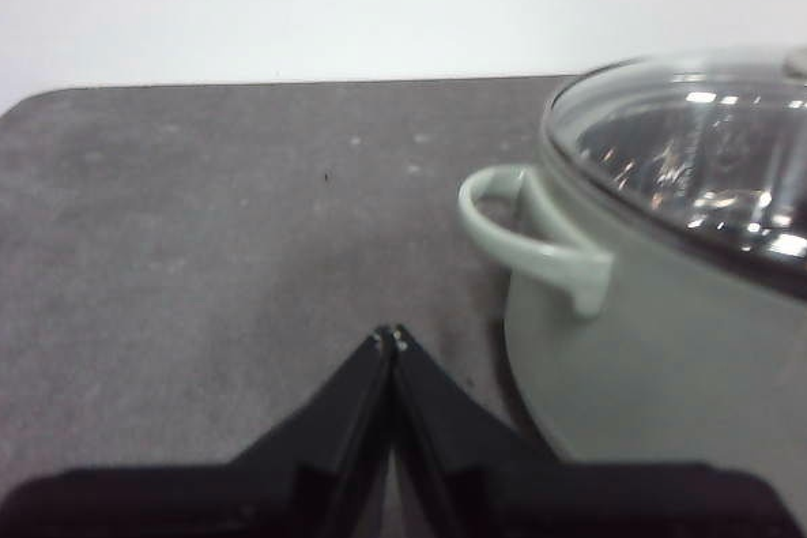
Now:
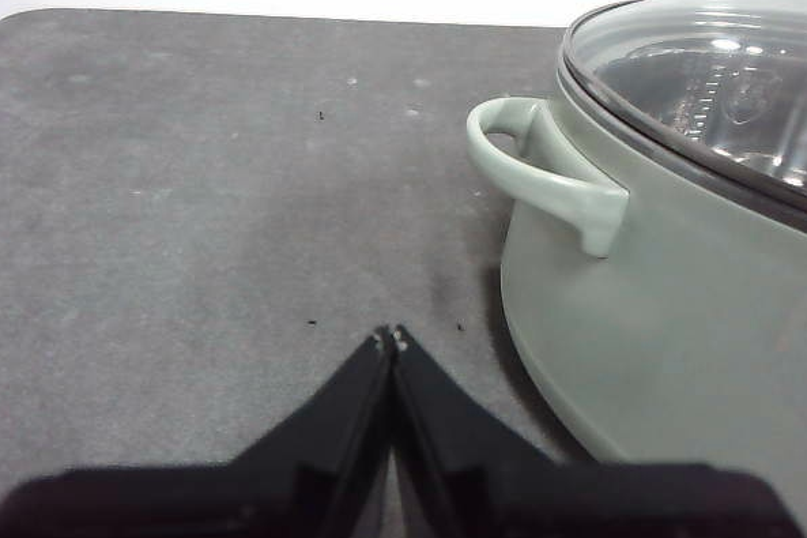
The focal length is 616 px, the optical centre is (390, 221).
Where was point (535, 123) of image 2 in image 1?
[523, 190]
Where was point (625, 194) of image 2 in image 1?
[609, 259]
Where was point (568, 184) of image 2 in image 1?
[555, 253]
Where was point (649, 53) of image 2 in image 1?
[628, 113]
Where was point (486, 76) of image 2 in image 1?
[483, 129]
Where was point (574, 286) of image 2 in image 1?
[571, 344]
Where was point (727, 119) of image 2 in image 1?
[712, 165]
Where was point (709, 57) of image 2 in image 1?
[688, 112]
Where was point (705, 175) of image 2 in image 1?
[683, 241]
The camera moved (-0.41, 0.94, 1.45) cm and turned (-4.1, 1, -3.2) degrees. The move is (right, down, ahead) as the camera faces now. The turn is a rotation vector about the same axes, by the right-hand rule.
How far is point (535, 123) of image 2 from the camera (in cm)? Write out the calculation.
Same point in image 1: (523, 190)
Lens distortion: small
With the camera's turn undone = (523, 190) rotated by (4.1, -1, 3.2) degrees = (515, 153)
Parallax in y = 153 - 123 = 30 px
Pixels from centre = 153 - 221 = -68 px
Depth = (focal length · move down - pixels from centre · move ahead) / parallax = (616 · 0.94 - (-68) · 1.45) / 30 = (579.04 - (-98.6)) / 30 = 677.64 / 30 = 22.6 cm
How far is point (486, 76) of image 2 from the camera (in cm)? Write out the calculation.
Same point in image 1: (483, 129)
Lens distortion: small
With the camera's turn undone = (483, 129) rotated by (4.1, -1, 3.2) degrees = (479, 89)
Parallax in y = 89 - 76 = 13 px
Pixels from centre = 89 - 221 = -132 px
Depth = (focal length · move down - pixels from centre · move ahead) / parallax = (616 · 0.94 - (-132) · 1.45) / 13 = (579.04 - (-191.4)) / 13 = 770.44 / 13 = 59.3 cm
